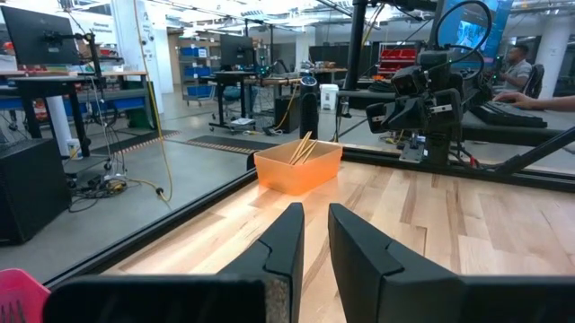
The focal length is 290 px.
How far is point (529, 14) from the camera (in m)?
4.172
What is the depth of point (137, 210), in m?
2.313
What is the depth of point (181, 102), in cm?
596.5
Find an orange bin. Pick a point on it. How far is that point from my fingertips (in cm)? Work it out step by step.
Where the fingertips would meet: at (317, 214), depth ≈ 11.0 cm
Orange bin: at (290, 178), depth ≈ 57.0 cm
Ahead = object depth - fingertip depth = 57.0 - 11.0 = 46.0 cm
Right of the fingertips ≈ -0.9 cm
Down from the fingertips ≈ 1.0 cm
Total distance = √(ahead² + right² + down²) = √(46.0² + (-0.9)² + 1.0²) = 46.0 cm
